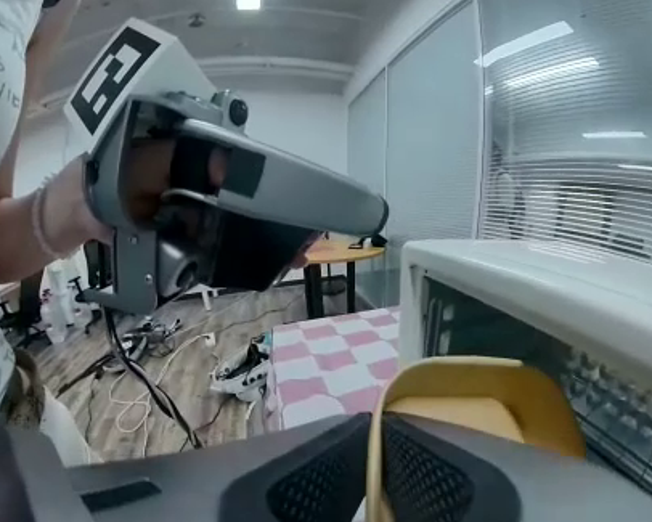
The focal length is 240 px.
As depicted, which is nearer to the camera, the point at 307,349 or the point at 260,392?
the point at 307,349

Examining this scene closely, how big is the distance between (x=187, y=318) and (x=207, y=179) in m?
2.903

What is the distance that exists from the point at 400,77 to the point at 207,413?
8.746 ft

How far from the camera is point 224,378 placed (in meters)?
1.392

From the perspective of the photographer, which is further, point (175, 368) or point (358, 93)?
point (358, 93)

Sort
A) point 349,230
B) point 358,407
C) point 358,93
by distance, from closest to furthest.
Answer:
point 349,230 < point 358,407 < point 358,93

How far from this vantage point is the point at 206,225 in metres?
0.140

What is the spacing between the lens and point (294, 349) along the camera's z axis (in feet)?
1.732

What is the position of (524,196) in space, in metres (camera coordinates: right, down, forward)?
(0.813, -0.305, 0.807)

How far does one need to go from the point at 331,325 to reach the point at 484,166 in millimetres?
1058

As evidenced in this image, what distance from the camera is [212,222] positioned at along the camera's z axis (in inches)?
5.55

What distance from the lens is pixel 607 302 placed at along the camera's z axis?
5.5 centimetres

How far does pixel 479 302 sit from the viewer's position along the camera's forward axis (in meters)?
0.216

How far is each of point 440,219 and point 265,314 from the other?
1.938 meters

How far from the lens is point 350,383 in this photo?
1.311 ft

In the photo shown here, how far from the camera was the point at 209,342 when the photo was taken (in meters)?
2.002

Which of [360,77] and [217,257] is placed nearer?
[217,257]

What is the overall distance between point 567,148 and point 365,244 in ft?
4.645

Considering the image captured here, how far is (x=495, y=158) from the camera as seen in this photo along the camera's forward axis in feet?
3.081

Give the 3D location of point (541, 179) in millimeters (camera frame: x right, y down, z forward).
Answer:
(825, -364, 715)

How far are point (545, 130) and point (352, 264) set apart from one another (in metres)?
1.627

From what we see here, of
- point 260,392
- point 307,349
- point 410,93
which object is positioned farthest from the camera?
point 410,93

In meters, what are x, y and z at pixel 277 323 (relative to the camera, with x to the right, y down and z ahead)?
(-0.479, 0.586, 2.294)
